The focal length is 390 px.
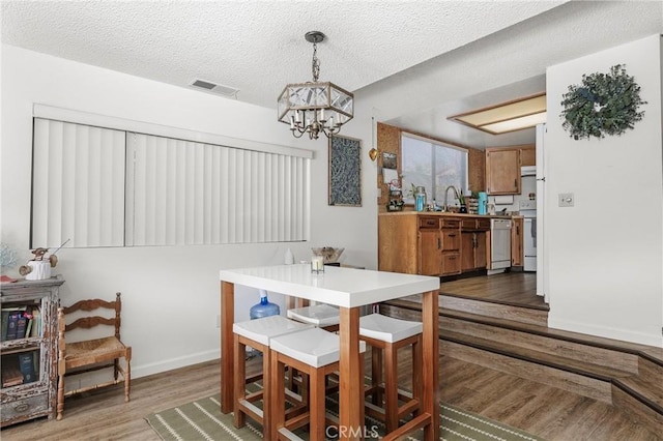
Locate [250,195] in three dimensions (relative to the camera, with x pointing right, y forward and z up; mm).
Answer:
(-809, 3893, 253)

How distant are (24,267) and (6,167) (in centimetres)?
71

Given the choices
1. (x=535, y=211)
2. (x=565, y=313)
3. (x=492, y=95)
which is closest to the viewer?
(x=565, y=313)

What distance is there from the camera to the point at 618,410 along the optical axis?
254 cm

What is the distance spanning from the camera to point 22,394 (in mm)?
2373

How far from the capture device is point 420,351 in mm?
2270

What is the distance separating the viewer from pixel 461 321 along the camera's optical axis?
3.80 metres

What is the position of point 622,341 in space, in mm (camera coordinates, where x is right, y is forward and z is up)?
(2179, 2934, -905)

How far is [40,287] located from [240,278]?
1.25 m

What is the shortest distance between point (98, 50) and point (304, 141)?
6.76ft

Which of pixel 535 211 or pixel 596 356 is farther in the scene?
pixel 535 211

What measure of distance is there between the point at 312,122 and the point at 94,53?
1.77 meters

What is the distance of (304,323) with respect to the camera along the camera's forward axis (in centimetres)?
256

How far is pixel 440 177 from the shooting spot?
6371 mm

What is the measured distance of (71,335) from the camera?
113 inches

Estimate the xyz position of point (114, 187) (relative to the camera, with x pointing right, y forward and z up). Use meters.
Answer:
(-1.72, 3.10, 0.26)

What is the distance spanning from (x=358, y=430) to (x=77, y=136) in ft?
9.34

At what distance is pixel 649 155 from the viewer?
285cm

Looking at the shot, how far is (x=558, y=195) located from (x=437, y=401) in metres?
2.14

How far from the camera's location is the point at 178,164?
11.2 feet

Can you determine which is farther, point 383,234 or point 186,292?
point 383,234

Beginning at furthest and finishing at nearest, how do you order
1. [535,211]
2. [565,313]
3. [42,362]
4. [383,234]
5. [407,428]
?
[535,211], [383,234], [565,313], [42,362], [407,428]

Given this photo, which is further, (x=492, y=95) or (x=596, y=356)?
(x=492, y=95)
